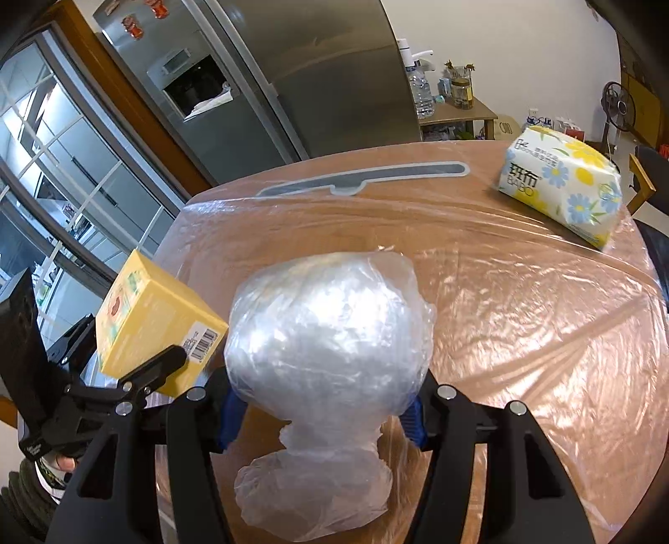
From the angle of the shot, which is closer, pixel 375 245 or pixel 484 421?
pixel 484 421

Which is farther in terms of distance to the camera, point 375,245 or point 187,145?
point 187,145

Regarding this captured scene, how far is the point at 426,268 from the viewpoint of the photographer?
0.19 m

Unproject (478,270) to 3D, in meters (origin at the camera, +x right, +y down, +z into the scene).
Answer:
(0.118, -0.009, 0.168)

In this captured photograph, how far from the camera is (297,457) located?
7.2cm

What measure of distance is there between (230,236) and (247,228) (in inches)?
1.04

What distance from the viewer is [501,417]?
62 mm

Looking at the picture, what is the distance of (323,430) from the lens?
7.4cm

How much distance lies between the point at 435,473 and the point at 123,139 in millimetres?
1299

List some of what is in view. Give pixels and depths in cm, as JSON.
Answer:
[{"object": "long grey plastic strip", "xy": [364, 180], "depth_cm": 27.0}, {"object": "box", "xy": [151, 331], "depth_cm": 13.4}, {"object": "round brown table", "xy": [523, 335], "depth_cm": 13.2}]

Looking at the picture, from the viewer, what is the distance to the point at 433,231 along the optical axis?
201 millimetres

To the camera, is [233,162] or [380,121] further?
[233,162]

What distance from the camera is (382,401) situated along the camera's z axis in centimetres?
7.2

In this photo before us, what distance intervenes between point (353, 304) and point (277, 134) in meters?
0.92

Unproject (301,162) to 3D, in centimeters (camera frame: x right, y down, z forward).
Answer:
(-3.0, -17.3, 34.6)

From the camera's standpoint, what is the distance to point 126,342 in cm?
12.2

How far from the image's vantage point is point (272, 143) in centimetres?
84.0

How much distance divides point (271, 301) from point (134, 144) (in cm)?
123.2
